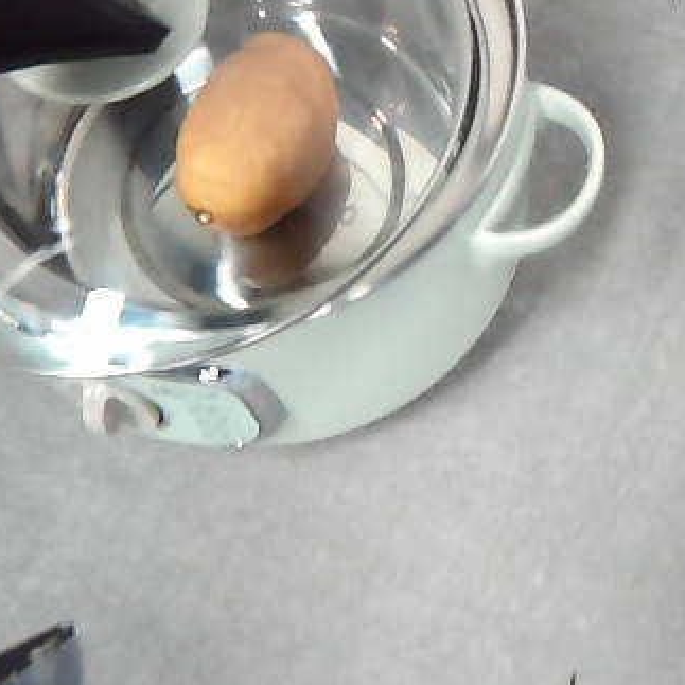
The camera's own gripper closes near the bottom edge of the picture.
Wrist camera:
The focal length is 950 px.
The forward distance from the fingertips along the gripper's pointing direction to the potato at (255, 132) is 11.6 in.
In the end effector frame, the vertical misalignment between the approach axis and the potato at (255, 132) is 2.3 in up.
Relative to the end effector, the potato at (255, 132) falls on the left.
